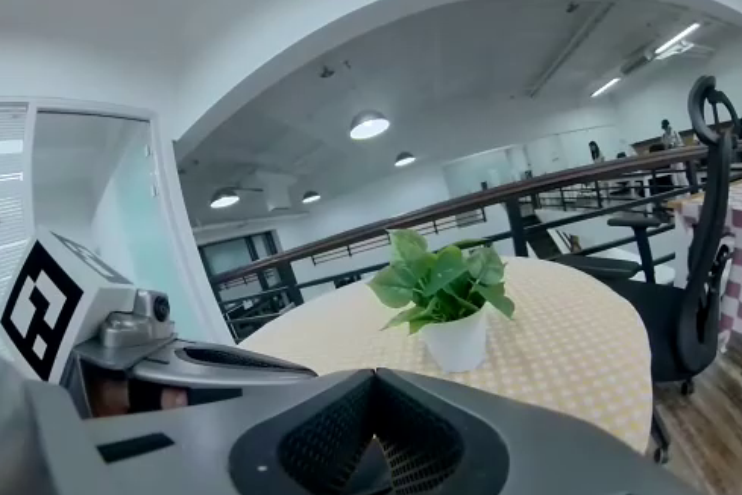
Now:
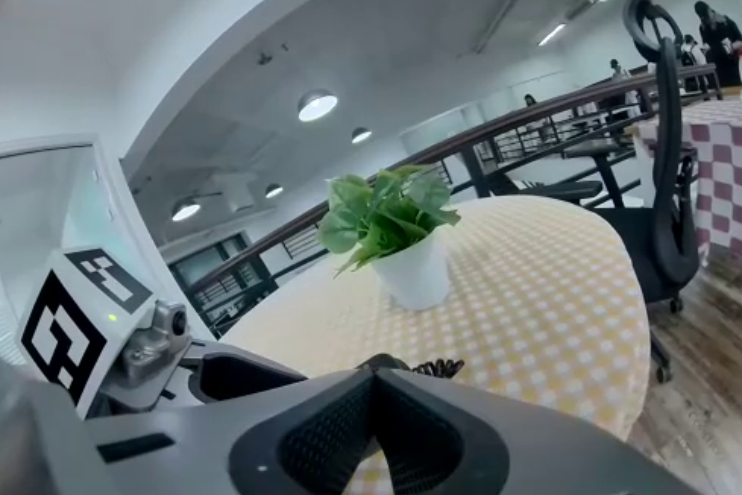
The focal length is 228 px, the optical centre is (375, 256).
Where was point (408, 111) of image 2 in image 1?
[455, 144]
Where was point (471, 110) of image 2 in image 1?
[515, 151]
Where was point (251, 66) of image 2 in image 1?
[313, 77]
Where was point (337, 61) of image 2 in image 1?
[394, 85]
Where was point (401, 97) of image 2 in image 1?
[449, 130]
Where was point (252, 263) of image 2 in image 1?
[279, 267]
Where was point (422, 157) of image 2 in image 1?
[466, 201]
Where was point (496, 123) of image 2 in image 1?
[544, 180]
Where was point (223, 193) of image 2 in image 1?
[263, 191]
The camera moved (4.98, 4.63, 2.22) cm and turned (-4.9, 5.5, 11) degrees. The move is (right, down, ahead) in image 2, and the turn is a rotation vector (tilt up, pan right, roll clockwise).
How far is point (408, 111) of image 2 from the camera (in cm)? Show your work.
Same point in image 1: (455, 144)
Lens distortion: too large to triangulate
Depth by eye ≈ 448.0 cm
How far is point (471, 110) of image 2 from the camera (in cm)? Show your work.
Same point in image 1: (515, 151)
Lens distortion: too large to triangulate
Depth by eye ≈ 477.6 cm
